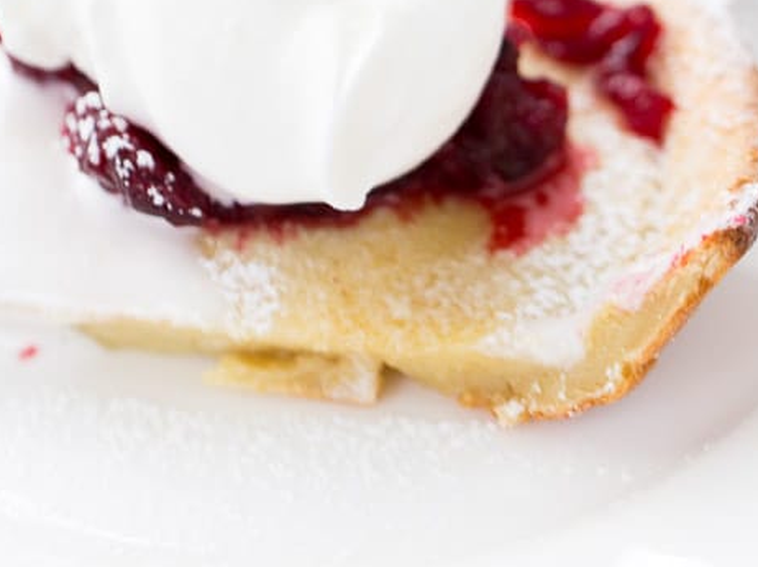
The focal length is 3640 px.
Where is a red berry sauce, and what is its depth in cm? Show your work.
Pixel: (466, 164)
Endpoints: (66, 148), (670, 108)
Span in the image = sqrt((670 - 66)**2 + (148 - 108)**2) = 605 px
Real span ~ 7.5 cm
Depth = focal length * real span / span in the image = 3640 * 7.5 / 605 = 45.1 cm
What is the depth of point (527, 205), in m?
0.45
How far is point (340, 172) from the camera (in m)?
0.43
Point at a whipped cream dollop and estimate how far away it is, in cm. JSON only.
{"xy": [263, 27], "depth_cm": 43.6}
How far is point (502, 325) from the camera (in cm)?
43.2
